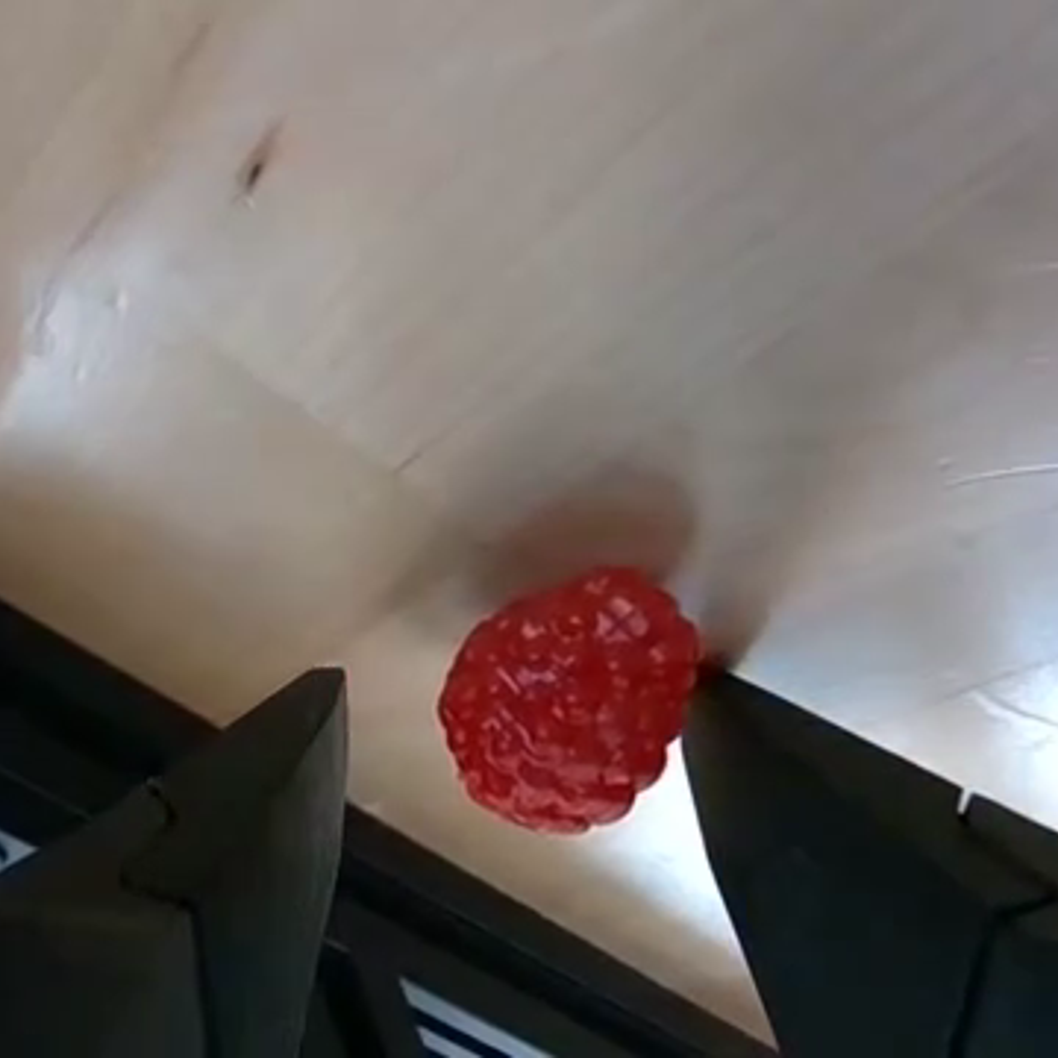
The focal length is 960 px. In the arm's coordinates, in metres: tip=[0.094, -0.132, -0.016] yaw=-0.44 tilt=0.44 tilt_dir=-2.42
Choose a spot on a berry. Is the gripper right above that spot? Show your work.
Berry: at (677, 683)
Spot straight below the gripper: (496, 704)
Error right in the picture ≈ 0.018 m
Error up in the picture ≈ 0.014 m
Picture right, in the arm's axes = (cos(yaw), sin(yaw)) = (cos(-0.44), sin(-0.44)) = (0.905, -0.426)
Picture up, in the arm's axes = (-sin(yaw), cos(yaw)) = (0.426, 0.905)
Move = error right * picture right + error up * picture up = 0.018 * (0.905, -0.426) + 0.014 * (0.426, 0.905) = (0.022, 0.005) m
Goal = tip + move = (0.094, -0.132) + (0.022, 0.005) = (0.116, -0.127) m
Length of the move = sqrt(0.022^2 + 0.005^2) = 0.023 m
Lined up (within 0.02 m)? 0.023 >= 0.02, so no
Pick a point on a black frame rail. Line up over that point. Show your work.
Black frame rail: at (19, 650)
Spot straight below the gripper: (496, 704)
Error right in the picture ≈ -0.059 m
Error up in the picture ≈ 0.000 m
Picture right, in the arm's axes = (cos(yaw), sin(yaw)) = (cos(-0.44), sin(-0.44)) = (0.905, -0.426)
Picture up, in the arm's axes = (-sin(yaw), cos(yaw)) = (0.426, 0.905)
Move = error right * picture right + error up * picture up = -0.059 * (0.905, -0.426) + 0.000 * (0.426, 0.905) = (-0.053, 0.025) m
Goal = tip + move = (0.094, -0.132) + (-0.053, 0.025) = (0.041, -0.107) m
Length of the move = sqrt((-0.053)^2 + 0.025^2) = 0.059 m
Lined up already (within 0.02 m)? 0.059 >= 0.02, so no
